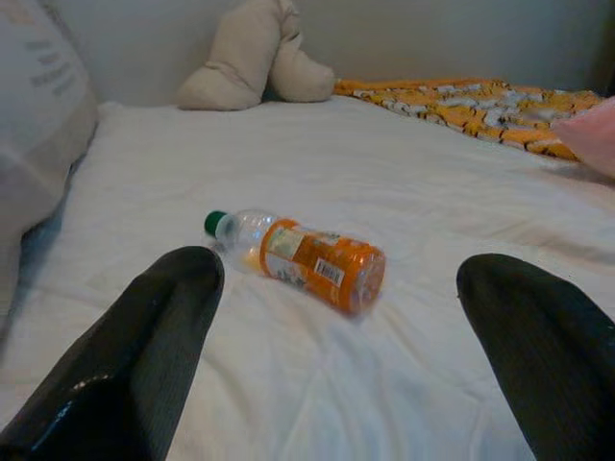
Locate the bottle and estimate the distance from the camera (cm). (x=303, y=255), 32.8cm
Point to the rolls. rolls not found
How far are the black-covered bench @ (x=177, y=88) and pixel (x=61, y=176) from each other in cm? no black-covered bench visible
